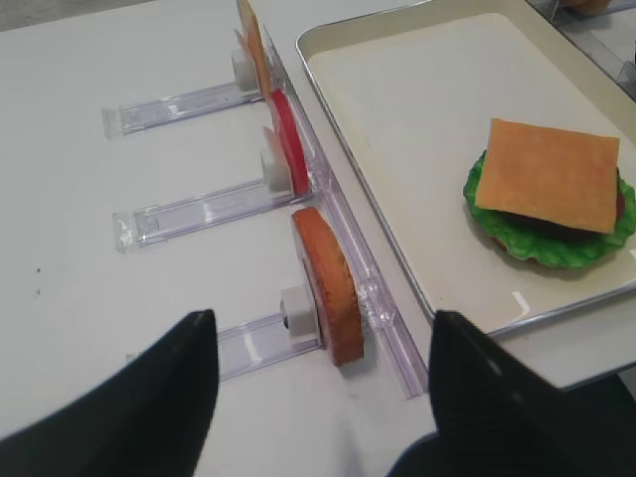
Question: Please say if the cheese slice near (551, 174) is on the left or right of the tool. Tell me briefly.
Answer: Confirmed: right.

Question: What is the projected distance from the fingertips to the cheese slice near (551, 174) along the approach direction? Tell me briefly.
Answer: That'd be 232 millimeters.

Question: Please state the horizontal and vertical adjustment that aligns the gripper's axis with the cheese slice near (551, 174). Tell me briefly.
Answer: Shift 167 millimeters to the right and 29 millimeters down.

